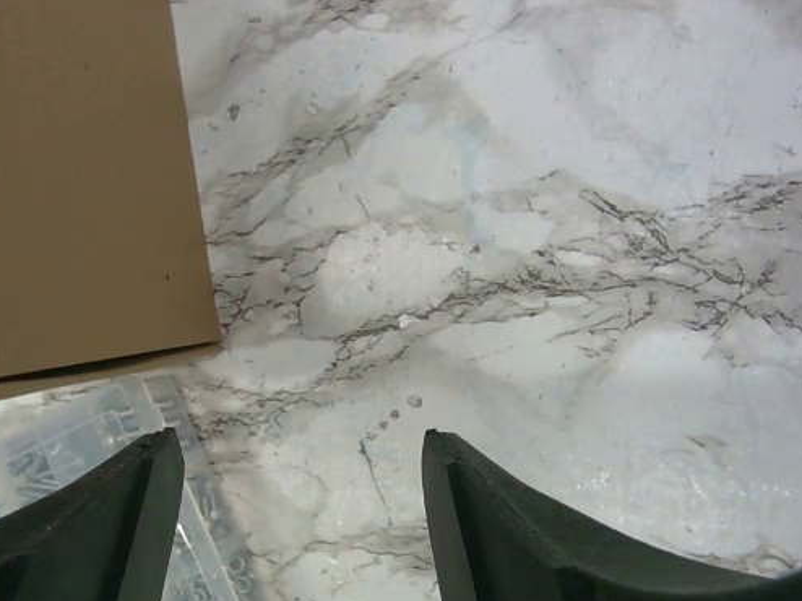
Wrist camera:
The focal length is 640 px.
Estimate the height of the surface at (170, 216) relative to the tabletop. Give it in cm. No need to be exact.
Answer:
approx. 3 cm
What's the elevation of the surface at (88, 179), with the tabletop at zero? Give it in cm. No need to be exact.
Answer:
approx. 8 cm
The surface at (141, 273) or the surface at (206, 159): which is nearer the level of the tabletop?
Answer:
the surface at (206, 159)
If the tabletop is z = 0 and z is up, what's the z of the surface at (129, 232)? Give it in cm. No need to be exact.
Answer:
approx. 6 cm
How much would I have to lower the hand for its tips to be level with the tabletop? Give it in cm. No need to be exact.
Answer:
approx. 16 cm
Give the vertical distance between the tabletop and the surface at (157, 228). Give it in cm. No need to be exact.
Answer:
approx. 4 cm
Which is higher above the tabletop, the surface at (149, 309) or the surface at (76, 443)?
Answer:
the surface at (149, 309)
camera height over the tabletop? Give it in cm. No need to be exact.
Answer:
approx. 29 cm
